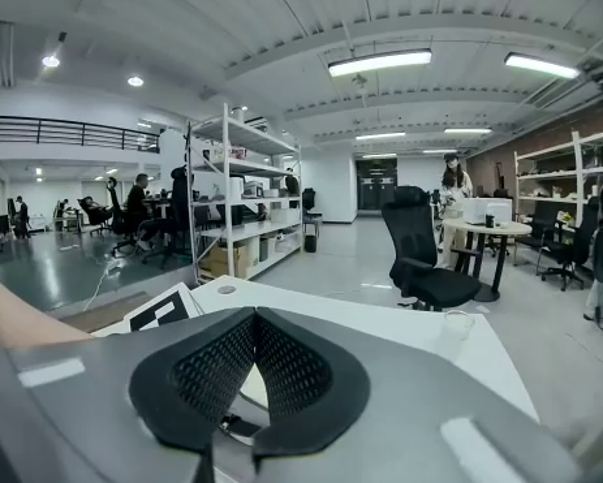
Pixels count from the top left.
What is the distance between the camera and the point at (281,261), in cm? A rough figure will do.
289 centimetres.
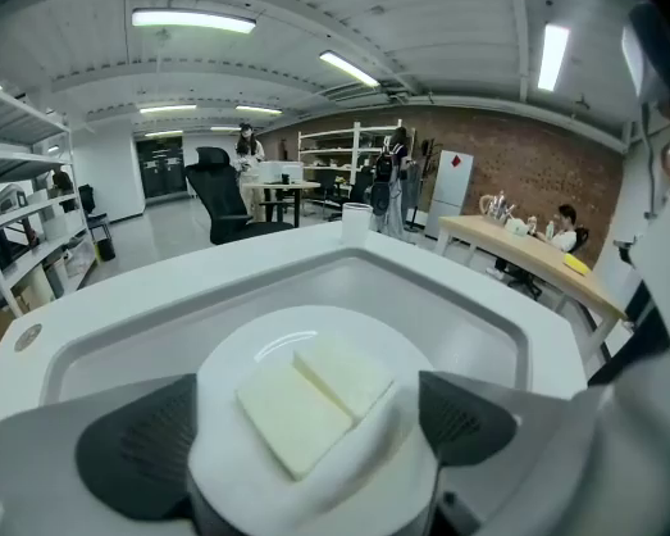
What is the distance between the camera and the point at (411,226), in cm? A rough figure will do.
348 centimetres.
